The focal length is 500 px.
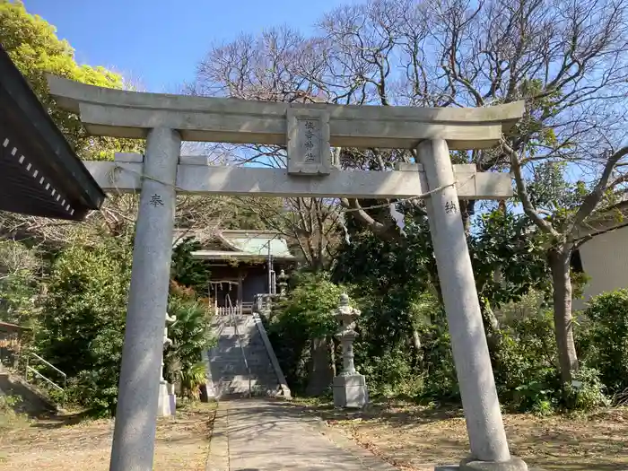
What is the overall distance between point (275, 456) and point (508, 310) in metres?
8.91

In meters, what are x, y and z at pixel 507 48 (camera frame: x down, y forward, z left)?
(-4.03, 10.70, -4.17)

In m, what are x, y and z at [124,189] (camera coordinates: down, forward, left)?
(-0.45, 4.88, 1.87)

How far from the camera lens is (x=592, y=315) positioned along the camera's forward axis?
1008cm

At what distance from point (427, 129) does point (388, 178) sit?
72 centimetres

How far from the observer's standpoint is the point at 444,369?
1202cm

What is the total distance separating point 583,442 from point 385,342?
8118mm

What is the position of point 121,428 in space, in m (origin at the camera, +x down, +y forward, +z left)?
(1.65, 4.24, 1.65)

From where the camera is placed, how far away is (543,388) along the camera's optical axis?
30.0 ft

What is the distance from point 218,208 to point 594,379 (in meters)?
14.3

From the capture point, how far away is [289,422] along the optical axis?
10.1m

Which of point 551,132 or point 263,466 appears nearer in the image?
point 263,466

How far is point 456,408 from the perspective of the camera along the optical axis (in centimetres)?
1024

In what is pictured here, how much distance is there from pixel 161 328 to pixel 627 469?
509 cm

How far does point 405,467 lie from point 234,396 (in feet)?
35.4

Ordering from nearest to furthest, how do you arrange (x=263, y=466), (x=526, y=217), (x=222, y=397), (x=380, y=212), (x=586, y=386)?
(x=263, y=466), (x=586, y=386), (x=526, y=217), (x=380, y=212), (x=222, y=397)

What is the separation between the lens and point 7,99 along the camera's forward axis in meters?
2.75

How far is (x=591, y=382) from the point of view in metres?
8.75

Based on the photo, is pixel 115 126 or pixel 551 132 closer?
pixel 115 126

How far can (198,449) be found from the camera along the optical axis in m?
7.48

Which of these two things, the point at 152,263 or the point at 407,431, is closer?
the point at 152,263

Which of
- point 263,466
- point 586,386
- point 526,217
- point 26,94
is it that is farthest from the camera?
point 526,217

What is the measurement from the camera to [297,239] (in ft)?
59.3
